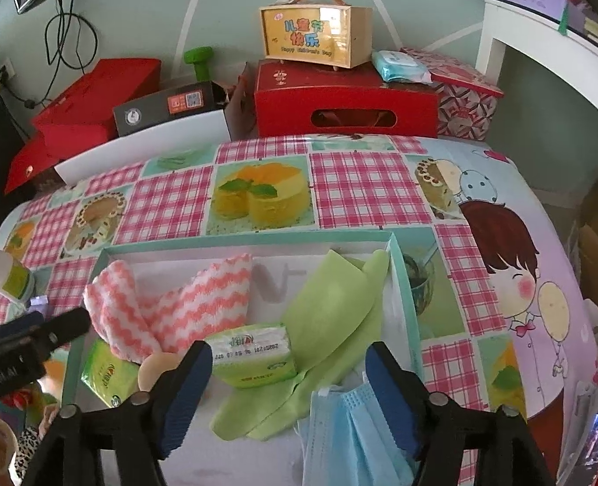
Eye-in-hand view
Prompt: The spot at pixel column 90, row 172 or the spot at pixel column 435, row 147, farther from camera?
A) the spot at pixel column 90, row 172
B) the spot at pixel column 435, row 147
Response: A

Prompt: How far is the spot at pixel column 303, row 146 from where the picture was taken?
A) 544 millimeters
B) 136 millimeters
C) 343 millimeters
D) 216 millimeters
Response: C

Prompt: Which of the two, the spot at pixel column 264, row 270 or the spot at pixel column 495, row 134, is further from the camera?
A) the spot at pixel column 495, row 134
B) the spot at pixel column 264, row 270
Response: A

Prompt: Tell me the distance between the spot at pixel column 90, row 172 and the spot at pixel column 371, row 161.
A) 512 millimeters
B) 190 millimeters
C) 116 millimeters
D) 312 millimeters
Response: A

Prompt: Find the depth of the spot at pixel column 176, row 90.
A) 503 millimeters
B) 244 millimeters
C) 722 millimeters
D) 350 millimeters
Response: D

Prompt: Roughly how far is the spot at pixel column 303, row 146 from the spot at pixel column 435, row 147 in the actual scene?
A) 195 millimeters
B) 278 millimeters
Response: A

